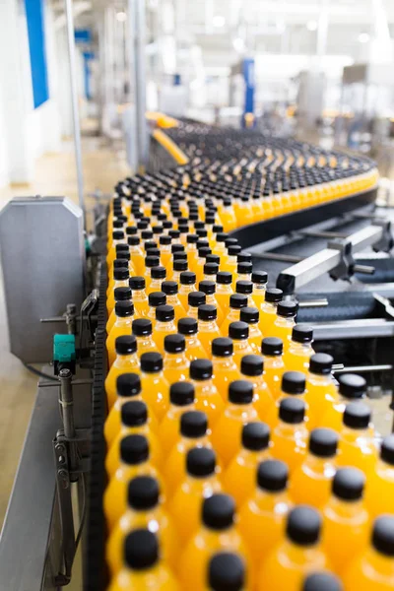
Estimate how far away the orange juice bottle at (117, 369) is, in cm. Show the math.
Endpoints: (128, 335), (110, 408)
Actual size ≈ 15.6 cm
Size in pixels = sqrt((128 - 110)^2 + (408 - 335)^2) = 75 px
Focal length ≈ 550 px
Distance from the camera = focal length * actual size / size in pixels = 550 * 15.6 / 75 = 114.4 cm
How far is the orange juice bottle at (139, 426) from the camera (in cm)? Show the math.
Endpoints: (142, 401), (109, 477)
Actual size ≈ 13.6 cm
Size in pixels = sqrt((142 - 109)^2 + (477 - 401)^2) = 83 px
Distance from the camera = focal length * actual size / size in pixels = 550 * 13.6 / 83 = 90.1 cm
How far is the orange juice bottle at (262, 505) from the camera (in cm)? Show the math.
Endpoints: (286, 465), (248, 550)
Actual size ≈ 12.6 cm
Size in pixels = sqrt((286 - 248)^2 + (550 - 465)^2) = 93 px
Distance from the camera = focal length * actual size / size in pixels = 550 * 12.6 / 93 = 74.5 cm
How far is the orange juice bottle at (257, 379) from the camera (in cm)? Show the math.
Endpoints: (248, 354), (264, 419)
Actual size ≈ 13.0 cm
Size in pixels = sqrt((264 - 248)^2 + (419 - 354)^2) = 67 px
Distance from the camera = focal length * actual size / size in pixels = 550 * 13.0 / 67 = 106.7 cm
